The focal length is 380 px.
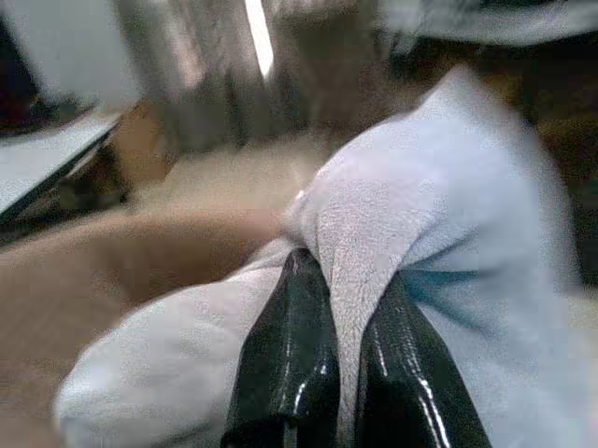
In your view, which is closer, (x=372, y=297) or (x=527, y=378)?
(x=372, y=297)

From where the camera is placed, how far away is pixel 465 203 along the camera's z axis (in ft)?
0.301

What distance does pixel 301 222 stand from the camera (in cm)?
8.8

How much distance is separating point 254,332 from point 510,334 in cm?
7.8

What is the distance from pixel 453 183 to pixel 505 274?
0.104ft

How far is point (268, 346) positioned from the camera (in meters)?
0.062

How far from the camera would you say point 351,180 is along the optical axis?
86 mm

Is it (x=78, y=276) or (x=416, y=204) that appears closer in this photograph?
(x=416, y=204)

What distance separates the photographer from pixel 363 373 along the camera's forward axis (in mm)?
61

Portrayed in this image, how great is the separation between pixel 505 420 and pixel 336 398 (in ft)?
0.201

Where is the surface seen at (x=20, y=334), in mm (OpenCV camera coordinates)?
(-320, 125, 434)

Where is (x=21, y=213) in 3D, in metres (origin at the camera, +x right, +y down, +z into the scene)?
(-0.505, -0.020, 0.684)

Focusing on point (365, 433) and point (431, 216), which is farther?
point (431, 216)

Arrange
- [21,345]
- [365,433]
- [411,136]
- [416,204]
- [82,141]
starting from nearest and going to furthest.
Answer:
[365,433], [416,204], [411,136], [21,345], [82,141]

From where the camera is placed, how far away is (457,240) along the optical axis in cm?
9.0

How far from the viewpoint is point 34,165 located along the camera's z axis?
0.838 metres

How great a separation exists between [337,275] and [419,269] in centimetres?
2.9

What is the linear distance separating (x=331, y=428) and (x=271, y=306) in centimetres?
2.2

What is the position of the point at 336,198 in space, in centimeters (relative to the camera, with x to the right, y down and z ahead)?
(0.8, -0.6, 8.3)

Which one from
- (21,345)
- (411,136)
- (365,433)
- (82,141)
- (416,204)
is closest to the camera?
(365,433)

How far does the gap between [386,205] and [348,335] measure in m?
0.029

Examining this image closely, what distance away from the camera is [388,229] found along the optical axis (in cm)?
7.7

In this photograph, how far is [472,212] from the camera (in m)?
0.093
